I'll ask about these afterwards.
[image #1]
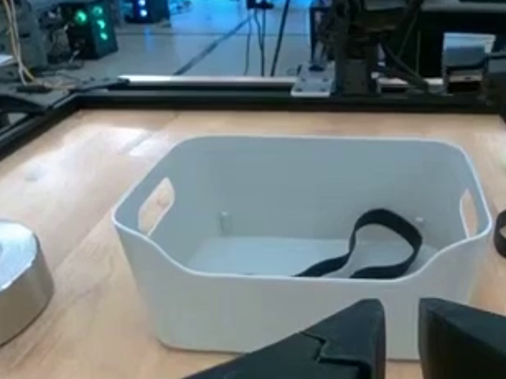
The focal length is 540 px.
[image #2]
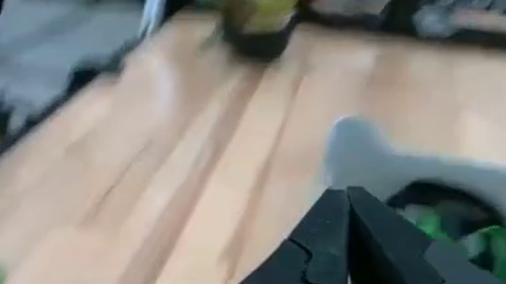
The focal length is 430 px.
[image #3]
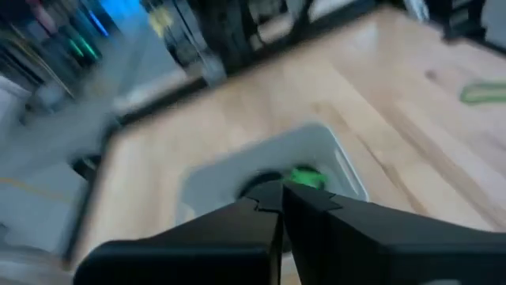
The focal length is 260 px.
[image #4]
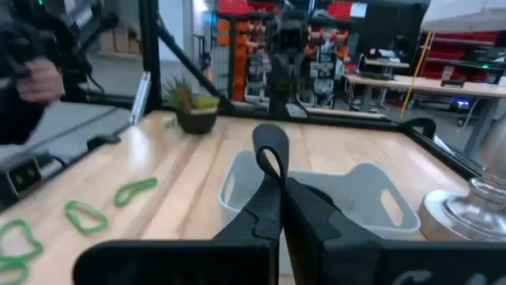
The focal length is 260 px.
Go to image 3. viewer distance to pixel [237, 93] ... 55.8 cm
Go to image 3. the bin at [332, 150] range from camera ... 30.6 cm
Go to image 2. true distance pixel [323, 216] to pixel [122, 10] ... 70.1 cm
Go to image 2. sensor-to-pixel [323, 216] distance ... 8.4 cm
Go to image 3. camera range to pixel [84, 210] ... 47.7 cm
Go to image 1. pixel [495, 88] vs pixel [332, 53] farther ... Pixel [332, 53]
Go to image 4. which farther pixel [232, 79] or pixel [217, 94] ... Pixel [232, 79]
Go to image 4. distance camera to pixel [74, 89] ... 73.4 cm
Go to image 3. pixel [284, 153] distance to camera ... 33.2 cm
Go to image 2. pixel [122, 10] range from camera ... 70.7 cm
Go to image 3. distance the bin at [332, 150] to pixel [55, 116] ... 406.0 cm
